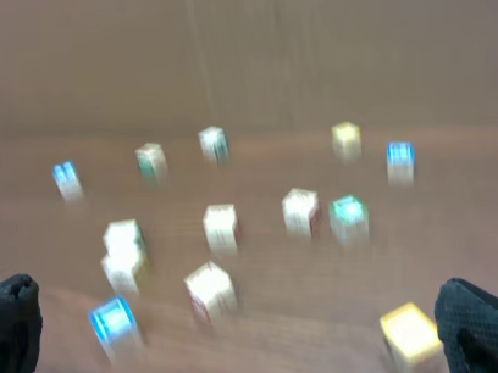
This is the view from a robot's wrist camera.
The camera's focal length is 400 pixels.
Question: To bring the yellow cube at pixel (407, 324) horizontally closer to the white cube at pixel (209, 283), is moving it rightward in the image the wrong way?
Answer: yes

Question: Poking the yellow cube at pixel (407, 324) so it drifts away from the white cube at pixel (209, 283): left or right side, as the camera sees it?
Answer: left

